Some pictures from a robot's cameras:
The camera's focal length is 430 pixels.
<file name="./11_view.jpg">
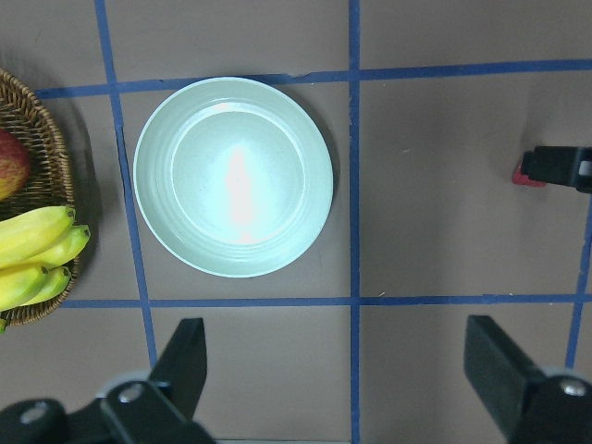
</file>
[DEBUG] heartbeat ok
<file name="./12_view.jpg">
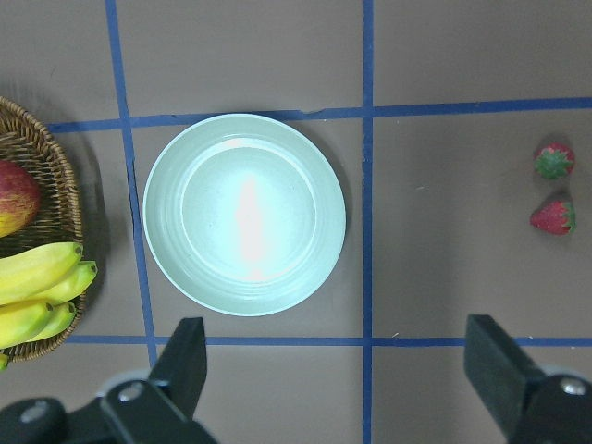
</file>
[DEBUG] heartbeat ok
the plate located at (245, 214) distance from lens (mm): 433
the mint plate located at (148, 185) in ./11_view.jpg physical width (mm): 195
